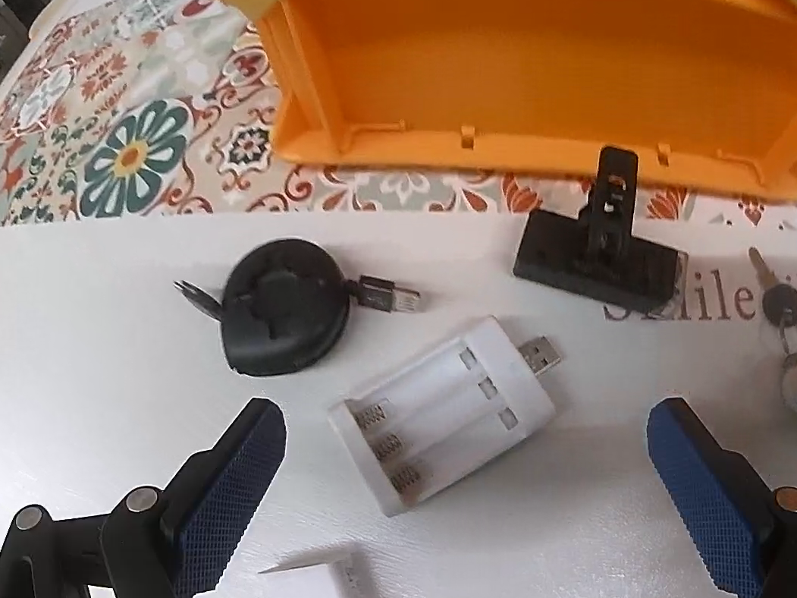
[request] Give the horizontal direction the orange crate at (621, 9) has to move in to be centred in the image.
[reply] left
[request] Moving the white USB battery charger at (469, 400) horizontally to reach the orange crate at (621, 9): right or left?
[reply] right
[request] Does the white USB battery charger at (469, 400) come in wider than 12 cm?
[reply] No.
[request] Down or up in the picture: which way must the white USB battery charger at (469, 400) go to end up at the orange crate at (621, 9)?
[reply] up
